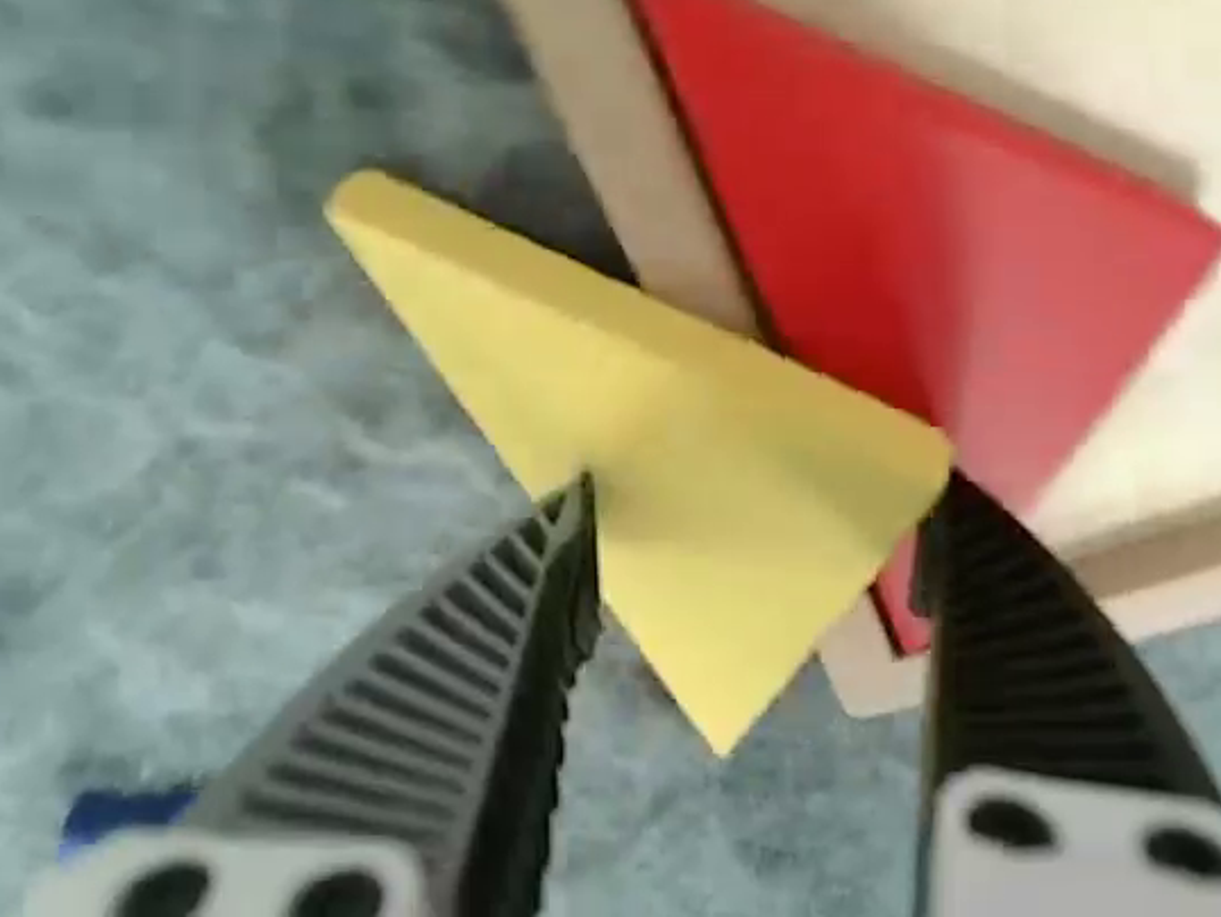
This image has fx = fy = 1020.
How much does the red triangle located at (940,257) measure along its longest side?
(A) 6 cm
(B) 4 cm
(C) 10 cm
A
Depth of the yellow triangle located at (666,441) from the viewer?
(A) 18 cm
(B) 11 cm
B
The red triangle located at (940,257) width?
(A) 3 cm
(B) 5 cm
A
